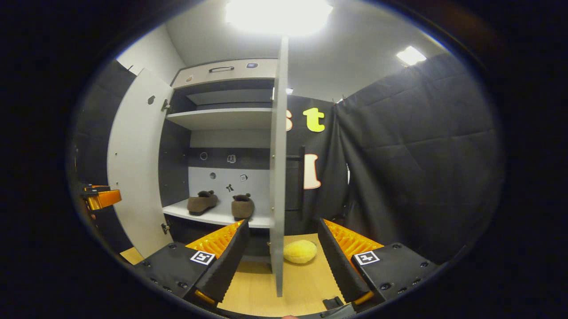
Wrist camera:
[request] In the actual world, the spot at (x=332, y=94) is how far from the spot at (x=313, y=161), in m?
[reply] 0.870 m.
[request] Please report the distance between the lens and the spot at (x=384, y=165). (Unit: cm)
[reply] 74.6 cm.
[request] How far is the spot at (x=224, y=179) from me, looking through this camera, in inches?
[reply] 29.3 in.
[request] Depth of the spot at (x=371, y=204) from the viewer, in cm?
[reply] 78.8 cm.
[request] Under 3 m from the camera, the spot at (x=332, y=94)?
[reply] Yes.
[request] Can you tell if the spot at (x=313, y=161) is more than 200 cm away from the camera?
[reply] No.
